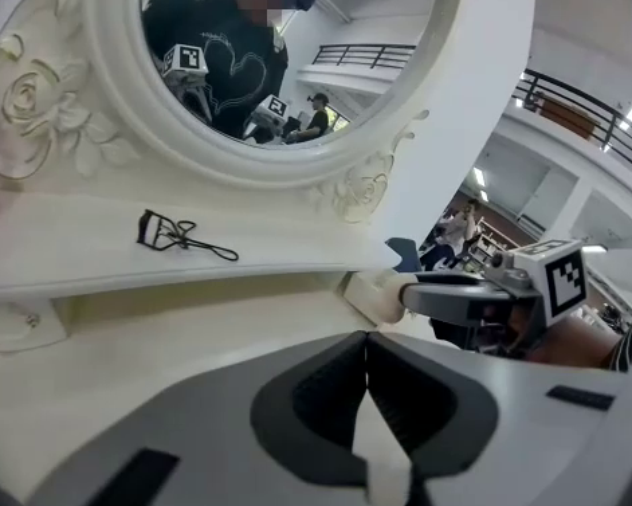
Guess how far the black eyelash curler at (184, 236) is from the lens.
Answer:
Around 0.188 metres.
Who's closer to the camera, the spot at (456, 108) or the spot at (463, 309)?
Answer:
The closer one is the spot at (463, 309).
What distance is the spot at (471, 290) from the camera at?
Answer:
Around 0.153 metres.
depth of the spot at (231, 208)
Answer:
0.288 metres, roughly.
farther from camera: the spot at (244, 216) than the spot at (412, 150)?
Answer:
no
Guess how far the spot at (369, 216) is from the lens.
Answer:
Depth: 0.487 metres.
